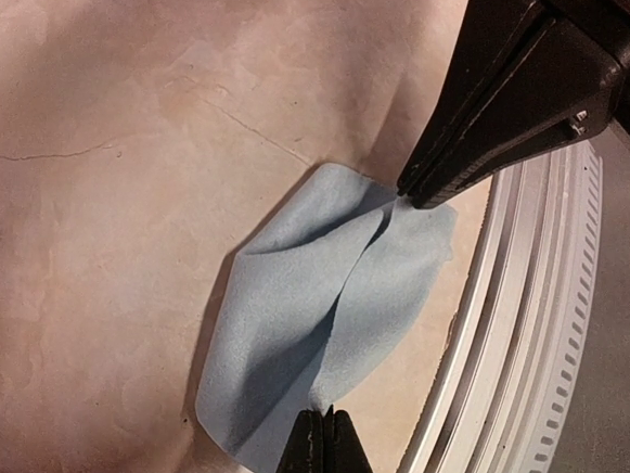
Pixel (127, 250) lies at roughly 108 mm from the camera.
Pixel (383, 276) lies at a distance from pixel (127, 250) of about 90 mm.
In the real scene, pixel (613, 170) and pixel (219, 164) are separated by 345 mm, point to point.
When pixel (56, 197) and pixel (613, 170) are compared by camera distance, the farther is pixel (613, 170).
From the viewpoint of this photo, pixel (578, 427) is 203 mm away.
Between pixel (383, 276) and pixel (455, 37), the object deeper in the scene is pixel (455, 37).
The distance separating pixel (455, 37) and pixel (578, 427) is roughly 274 mm.
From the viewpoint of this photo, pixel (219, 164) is 125 mm away.
